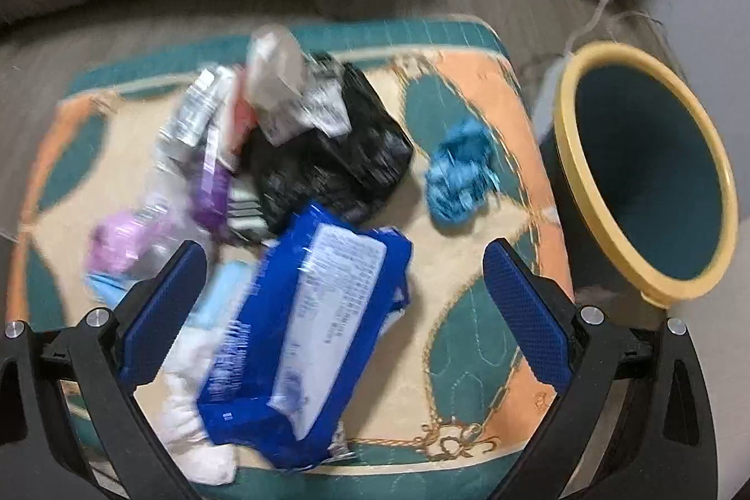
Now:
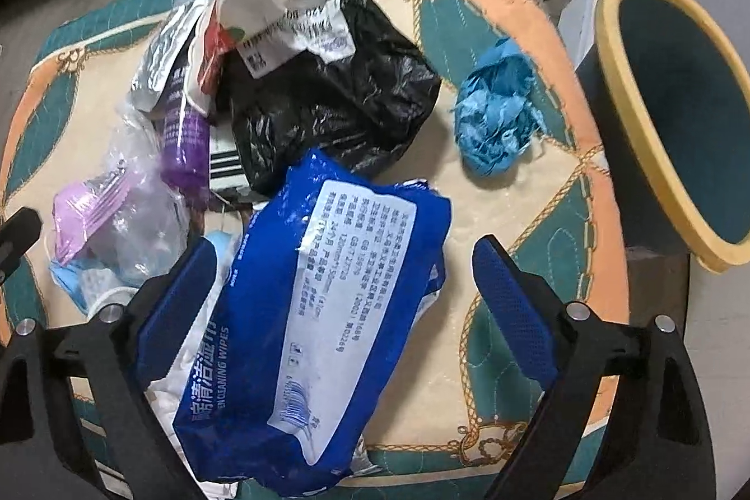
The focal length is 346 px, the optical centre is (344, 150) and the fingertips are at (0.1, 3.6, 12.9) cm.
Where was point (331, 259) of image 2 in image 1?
[324, 277]
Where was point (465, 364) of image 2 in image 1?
[427, 373]
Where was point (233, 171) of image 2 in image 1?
[251, 215]
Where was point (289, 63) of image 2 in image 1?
[299, 136]
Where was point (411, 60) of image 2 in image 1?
[392, 135]
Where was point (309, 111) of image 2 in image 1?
[312, 172]
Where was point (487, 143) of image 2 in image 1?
[448, 201]
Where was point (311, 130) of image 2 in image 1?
[312, 187]
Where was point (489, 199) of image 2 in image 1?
[450, 245]
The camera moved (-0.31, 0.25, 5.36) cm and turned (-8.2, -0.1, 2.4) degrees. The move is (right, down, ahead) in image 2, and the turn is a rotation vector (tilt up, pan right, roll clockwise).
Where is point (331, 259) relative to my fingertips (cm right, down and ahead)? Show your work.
Match in image 1: (324, 277)
Lens distortion: too large to triangulate
Depth by eye ≈ 10.6 cm
Right of the camera ≈ -0.4 cm
Down from the camera ≈ 3.5 cm
Offset = (right, down, depth) − fingertips = (-0.4, 3.5, 10.6) − (0.1, 3.6, 12.9) = (-0.5, -0.1, -2.3) cm
Would closing now pinch that exact spot? yes
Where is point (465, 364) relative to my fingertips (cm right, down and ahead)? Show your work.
Match in image 1: (427, 373)
Lens distortion: too large to triangulate
Depth by eye ≈ 13.8 cm
Right of the camera ≈ 5.9 cm
Down from the camera ≈ 10.5 cm
Offset = (right, down, depth) − fingertips = (5.9, 10.5, 13.8) − (0.1, 3.6, 12.9) = (5.8, 6.9, 0.9) cm
Would closing now pinch that exact spot? no
